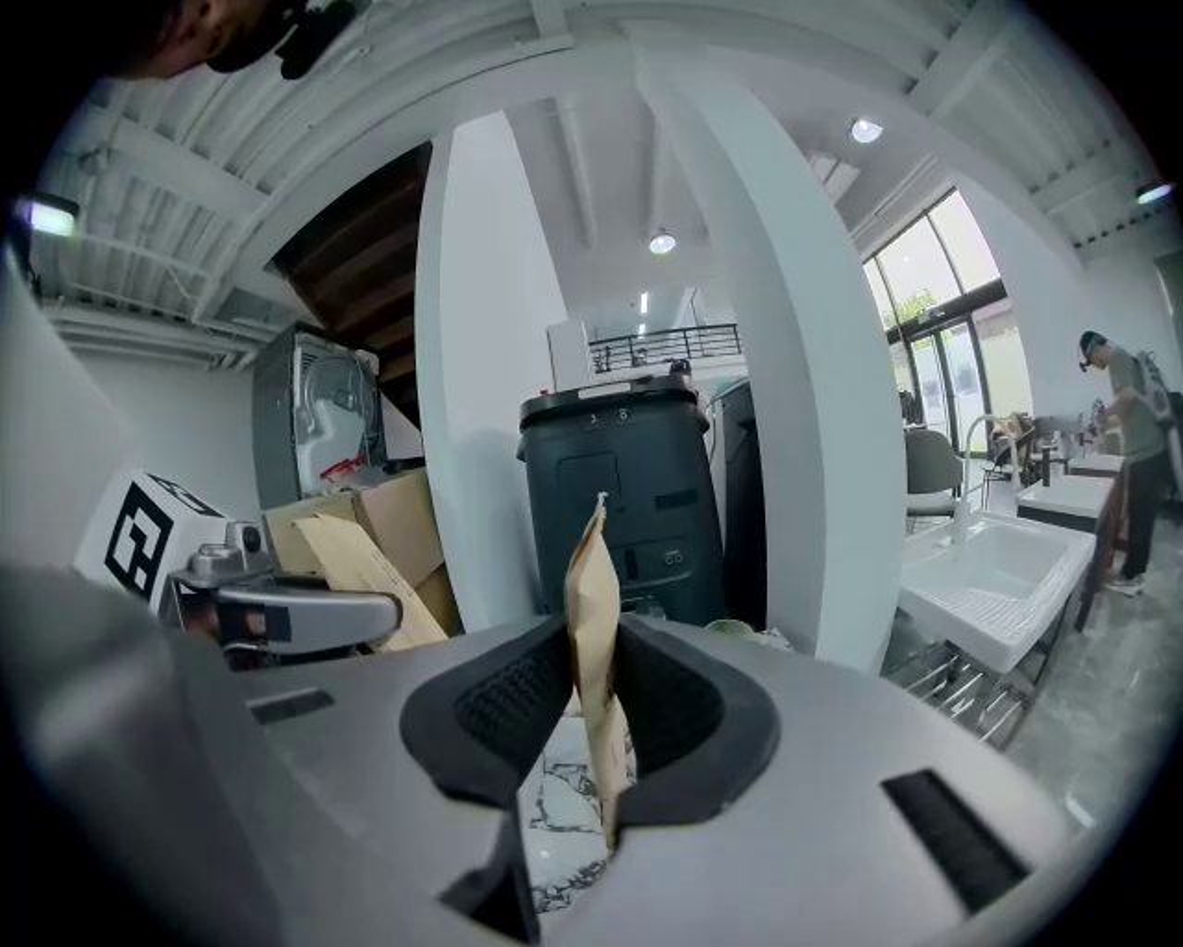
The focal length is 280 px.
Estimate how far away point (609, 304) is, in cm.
531.8
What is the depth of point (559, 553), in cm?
76.0
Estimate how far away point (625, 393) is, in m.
0.655
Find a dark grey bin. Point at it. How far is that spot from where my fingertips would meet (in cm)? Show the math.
Where the fingertips would meet: pixel (578, 605), depth ≈ 10.7 cm
Dark grey bin: pixel (618, 491), depth ≈ 72.2 cm
Ahead = object depth − fingertip depth = 72.2 − 10.7 = 61.5 cm
Right of the fingertips ≈ 6.7 cm
Down from the fingertips ≈ -0.8 cm
Straight-line distance = √(ahead² + right² + down²) = √(61.5² + 6.7² + (-0.8)²) = 61.9 cm
